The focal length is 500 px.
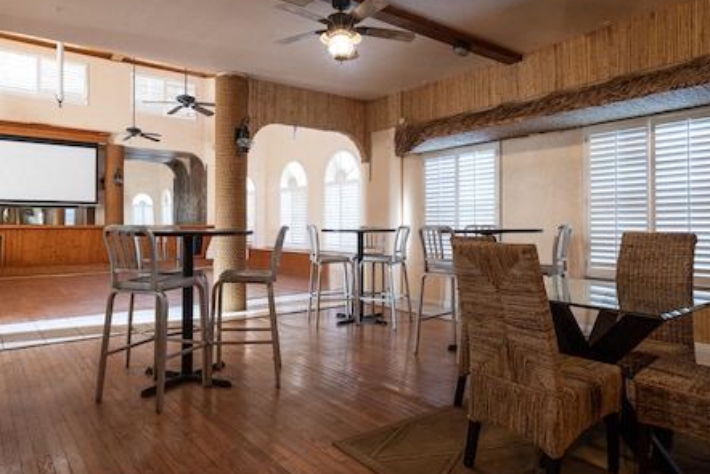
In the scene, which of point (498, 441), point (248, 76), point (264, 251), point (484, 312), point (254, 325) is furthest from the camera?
point (264, 251)

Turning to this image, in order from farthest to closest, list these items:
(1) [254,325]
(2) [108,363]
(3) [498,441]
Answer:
1. (1) [254,325]
2. (2) [108,363]
3. (3) [498,441]

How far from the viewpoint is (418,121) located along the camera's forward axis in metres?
6.14

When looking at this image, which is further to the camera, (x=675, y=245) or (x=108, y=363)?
(x=108, y=363)

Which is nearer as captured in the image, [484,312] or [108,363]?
[484,312]

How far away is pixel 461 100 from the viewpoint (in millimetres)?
5600

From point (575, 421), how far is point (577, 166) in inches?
141

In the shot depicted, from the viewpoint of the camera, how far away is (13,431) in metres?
2.58

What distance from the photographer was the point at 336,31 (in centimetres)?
335

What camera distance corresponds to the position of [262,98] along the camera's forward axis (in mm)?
6024

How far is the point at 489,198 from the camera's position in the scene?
18.8ft

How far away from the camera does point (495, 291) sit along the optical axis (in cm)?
197

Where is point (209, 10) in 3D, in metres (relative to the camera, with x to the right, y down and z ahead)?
(-1.17, -1.83, 3.98)

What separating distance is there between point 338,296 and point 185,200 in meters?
8.37

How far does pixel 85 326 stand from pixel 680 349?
4969 millimetres

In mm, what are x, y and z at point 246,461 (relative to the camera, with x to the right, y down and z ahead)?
(-477, 987, 2259)

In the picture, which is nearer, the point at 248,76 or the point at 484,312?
the point at 484,312

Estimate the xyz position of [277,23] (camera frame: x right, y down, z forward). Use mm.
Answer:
(-665, -1830, 4230)

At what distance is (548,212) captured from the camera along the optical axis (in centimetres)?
513

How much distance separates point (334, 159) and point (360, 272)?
4.90m

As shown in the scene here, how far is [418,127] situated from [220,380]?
393cm

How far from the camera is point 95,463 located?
2239 millimetres

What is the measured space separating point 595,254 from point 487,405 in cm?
320
